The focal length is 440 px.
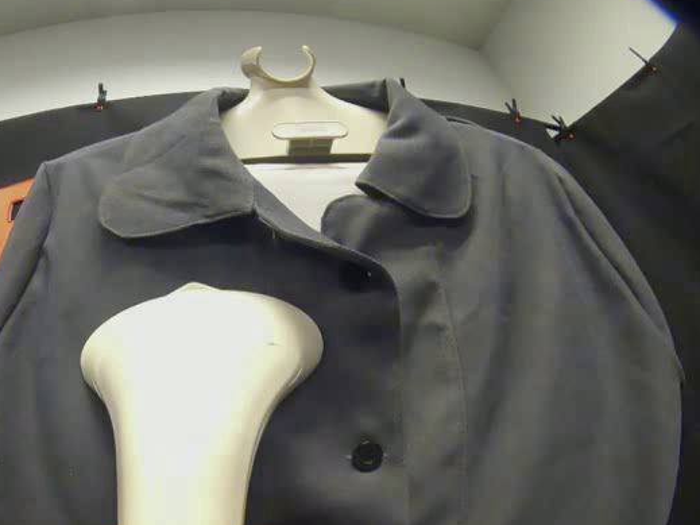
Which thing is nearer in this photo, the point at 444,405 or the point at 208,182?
the point at 444,405

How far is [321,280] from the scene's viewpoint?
0.23m

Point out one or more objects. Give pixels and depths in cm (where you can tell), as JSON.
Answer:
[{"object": "dark jacket", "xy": [463, 390], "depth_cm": 22.2}, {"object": "white garment steamer", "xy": [186, 458]}, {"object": "pale mannequin form", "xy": [294, 120], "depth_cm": 31.5}]

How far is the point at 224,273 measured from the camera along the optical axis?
0.23 meters

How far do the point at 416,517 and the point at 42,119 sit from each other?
1288 millimetres

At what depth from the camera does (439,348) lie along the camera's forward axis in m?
0.23

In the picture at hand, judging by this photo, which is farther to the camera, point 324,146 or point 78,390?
point 324,146

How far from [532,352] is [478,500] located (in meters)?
0.10

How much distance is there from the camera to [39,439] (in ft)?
0.53

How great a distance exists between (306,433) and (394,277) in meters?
0.10

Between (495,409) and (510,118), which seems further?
(510,118)

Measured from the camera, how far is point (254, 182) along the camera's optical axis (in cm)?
25.0

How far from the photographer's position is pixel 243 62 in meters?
0.35

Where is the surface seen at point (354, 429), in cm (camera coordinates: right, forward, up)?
(0.6, 20.0, -9.0)

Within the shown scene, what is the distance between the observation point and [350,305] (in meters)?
0.23

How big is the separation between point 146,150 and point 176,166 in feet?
0.13

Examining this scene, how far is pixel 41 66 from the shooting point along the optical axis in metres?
1.46

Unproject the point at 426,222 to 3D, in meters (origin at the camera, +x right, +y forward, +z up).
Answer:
(0.048, 0.269, 0.029)
